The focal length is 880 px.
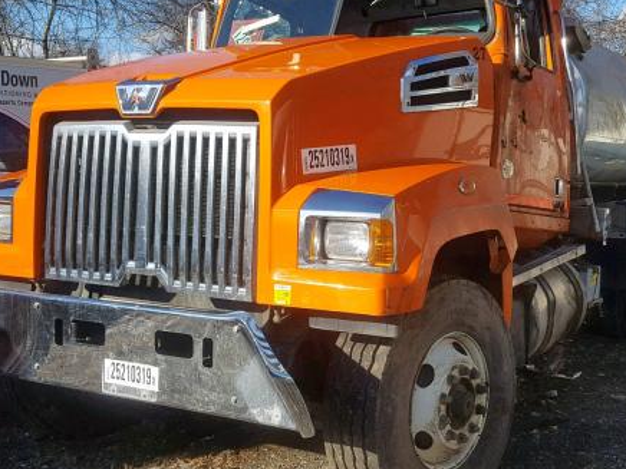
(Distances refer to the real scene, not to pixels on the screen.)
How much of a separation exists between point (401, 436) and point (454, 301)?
621 mm

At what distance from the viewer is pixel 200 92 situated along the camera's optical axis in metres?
3.52

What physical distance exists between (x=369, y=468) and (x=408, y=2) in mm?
2780

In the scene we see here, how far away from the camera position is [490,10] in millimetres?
4656

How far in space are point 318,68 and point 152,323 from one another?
48.3 inches

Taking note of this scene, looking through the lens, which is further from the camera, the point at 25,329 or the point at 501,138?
the point at 501,138

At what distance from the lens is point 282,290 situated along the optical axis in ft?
10.9

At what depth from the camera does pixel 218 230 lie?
3461mm

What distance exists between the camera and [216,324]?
10.8 ft

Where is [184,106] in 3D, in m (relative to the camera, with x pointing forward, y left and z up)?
(3.52, 0.51, 0.51)

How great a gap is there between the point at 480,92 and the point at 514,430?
2052mm

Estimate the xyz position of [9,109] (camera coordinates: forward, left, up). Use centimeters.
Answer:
(666, 229, 94)

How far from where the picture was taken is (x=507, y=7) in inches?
179

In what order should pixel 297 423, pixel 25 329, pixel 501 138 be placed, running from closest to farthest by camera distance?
1. pixel 297 423
2. pixel 25 329
3. pixel 501 138

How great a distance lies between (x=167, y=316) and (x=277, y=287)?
0.45m

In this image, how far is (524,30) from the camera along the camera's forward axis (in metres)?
4.92

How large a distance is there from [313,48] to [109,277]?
1.45m

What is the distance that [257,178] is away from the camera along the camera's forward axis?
3.39 m

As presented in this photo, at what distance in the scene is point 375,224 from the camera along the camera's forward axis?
3200 mm

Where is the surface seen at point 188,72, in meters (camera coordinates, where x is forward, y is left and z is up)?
(3.76, 0.53, 0.69)

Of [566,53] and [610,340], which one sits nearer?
[566,53]

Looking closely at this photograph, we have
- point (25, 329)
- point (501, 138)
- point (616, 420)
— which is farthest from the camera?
point (616, 420)

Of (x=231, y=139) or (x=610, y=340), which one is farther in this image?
(x=610, y=340)
